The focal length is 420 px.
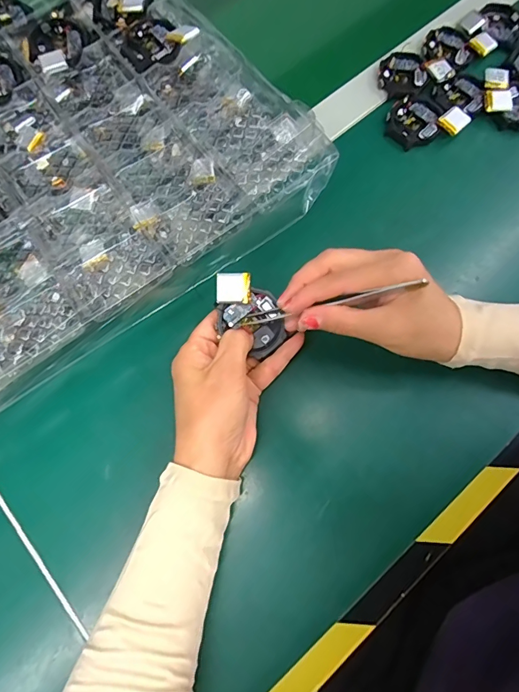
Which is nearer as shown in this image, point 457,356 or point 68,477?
point 457,356

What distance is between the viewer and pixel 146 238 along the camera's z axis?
30.8cm

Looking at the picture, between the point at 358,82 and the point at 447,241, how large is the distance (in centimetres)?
18.5

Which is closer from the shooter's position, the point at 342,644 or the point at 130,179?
the point at 342,644

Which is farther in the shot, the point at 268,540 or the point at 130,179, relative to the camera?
the point at 130,179

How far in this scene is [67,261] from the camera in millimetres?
308

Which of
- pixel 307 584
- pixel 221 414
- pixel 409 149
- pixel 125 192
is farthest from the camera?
pixel 409 149

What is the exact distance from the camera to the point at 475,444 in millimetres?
309

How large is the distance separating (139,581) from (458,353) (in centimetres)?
23.8

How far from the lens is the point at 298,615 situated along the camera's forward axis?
0.913ft

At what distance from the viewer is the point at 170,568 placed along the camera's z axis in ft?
0.782

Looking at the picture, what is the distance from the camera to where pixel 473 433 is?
0.311 metres

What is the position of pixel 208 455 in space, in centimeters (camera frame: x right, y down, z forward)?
(-3.0, 6.5, 24.9)

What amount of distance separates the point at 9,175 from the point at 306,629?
0.412m

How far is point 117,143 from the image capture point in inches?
13.49

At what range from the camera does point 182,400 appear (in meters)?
0.266

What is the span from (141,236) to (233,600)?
0.261 meters

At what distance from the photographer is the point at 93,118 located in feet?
1.189

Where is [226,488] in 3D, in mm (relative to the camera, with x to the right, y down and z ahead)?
(-20, 86, 254)

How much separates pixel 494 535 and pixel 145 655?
37.3 cm

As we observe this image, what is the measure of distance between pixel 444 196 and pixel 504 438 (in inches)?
8.34

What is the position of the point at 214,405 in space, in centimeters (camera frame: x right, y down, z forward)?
(-2.8, 3.6, 25.4)

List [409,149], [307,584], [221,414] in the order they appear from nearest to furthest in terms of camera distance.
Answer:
[221,414] < [307,584] < [409,149]
